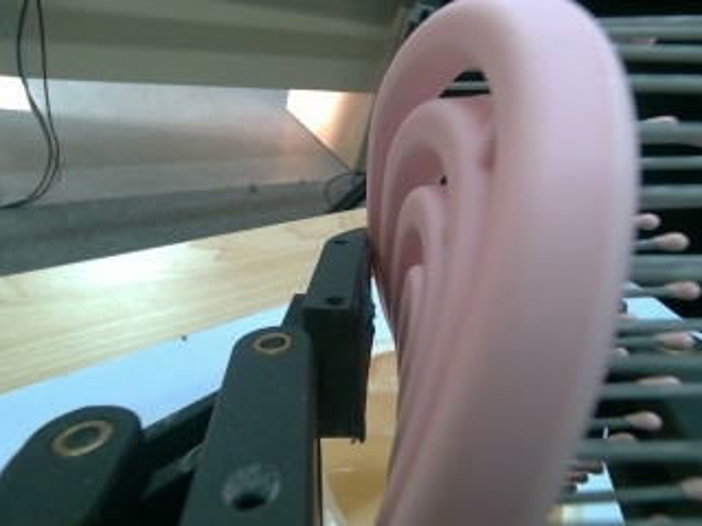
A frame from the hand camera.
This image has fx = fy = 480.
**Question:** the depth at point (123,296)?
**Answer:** 31.4 centimeters

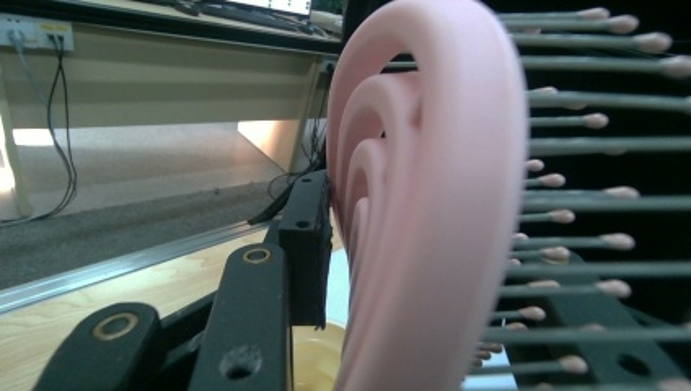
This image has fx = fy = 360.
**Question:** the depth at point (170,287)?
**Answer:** 39.5 centimeters

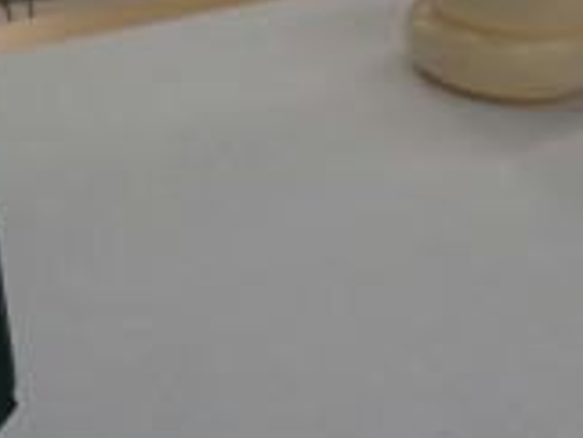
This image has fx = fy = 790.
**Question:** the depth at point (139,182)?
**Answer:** 30.7 centimeters

